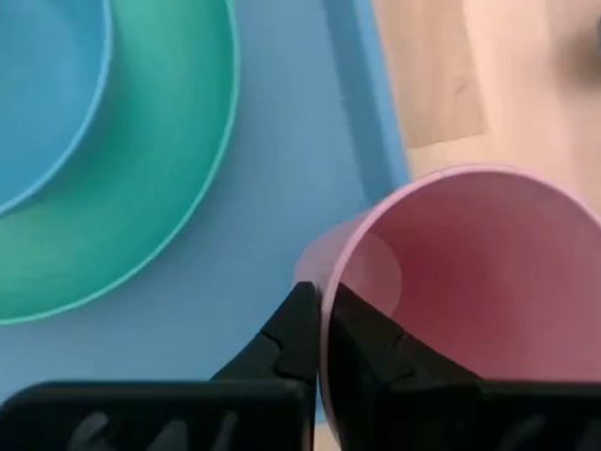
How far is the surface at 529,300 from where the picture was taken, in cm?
12.4 centimetres
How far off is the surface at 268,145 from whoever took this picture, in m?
0.230 metres
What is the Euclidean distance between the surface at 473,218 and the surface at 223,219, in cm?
14.0 centimetres
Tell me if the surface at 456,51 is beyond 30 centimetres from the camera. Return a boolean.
False
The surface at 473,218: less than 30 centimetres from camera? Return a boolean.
True
